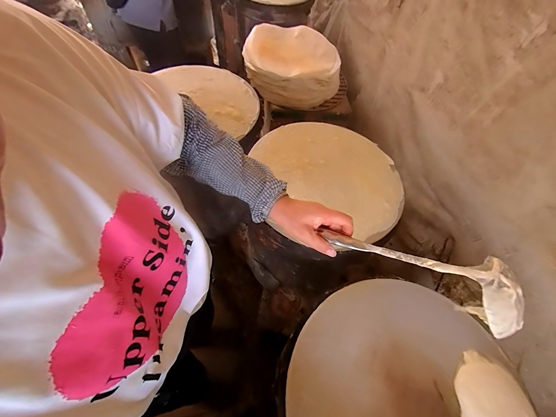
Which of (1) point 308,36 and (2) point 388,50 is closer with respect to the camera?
(2) point 388,50

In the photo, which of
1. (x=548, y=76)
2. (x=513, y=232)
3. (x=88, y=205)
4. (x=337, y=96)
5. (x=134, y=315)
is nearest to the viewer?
(x=88, y=205)

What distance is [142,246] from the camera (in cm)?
28.1

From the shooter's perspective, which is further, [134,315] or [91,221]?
[134,315]

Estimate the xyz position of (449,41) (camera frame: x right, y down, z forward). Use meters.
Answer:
(0.476, -0.463, 0.722)

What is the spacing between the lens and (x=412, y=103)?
0.884m

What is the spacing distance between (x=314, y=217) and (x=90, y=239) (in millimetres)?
269

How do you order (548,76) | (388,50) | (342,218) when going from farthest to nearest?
(388,50), (548,76), (342,218)

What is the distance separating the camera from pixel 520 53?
542 mm

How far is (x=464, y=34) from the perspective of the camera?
0.677 meters

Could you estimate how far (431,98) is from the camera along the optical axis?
0.795 meters

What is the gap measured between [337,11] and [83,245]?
5.512 ft

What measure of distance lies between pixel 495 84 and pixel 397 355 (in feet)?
2.069

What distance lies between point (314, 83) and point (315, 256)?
2.469ft

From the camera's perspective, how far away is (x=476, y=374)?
1.413 feet

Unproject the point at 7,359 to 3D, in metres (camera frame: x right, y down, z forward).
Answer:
(-0.177, 0.099, 0.171)

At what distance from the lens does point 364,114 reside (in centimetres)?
117.8

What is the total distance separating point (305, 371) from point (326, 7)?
1852 mm

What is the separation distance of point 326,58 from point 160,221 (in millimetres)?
1066

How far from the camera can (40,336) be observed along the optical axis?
7.43 inches

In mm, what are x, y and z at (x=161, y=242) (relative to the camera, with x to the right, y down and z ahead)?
(-140, 41, 315)

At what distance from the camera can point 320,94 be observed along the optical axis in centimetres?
105.8

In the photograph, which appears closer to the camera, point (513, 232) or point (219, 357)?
point (513, 232)
